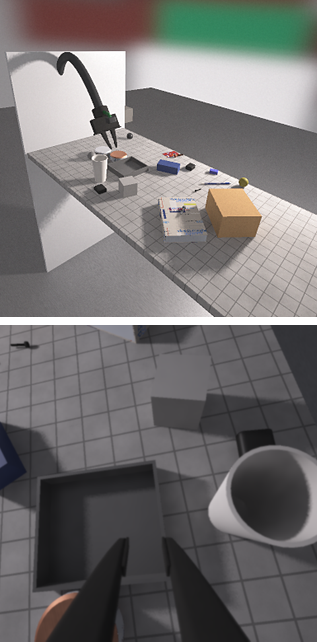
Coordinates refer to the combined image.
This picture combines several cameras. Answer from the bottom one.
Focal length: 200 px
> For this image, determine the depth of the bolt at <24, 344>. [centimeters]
roughly 31.9cm
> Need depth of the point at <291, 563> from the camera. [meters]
roughly 0.225m
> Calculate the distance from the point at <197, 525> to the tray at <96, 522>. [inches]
roughly 4.9in
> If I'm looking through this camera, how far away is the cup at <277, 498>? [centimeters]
roughly 18.6cm
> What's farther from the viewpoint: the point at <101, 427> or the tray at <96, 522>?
the point at <101, 427>
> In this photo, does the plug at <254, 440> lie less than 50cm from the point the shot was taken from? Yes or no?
yes
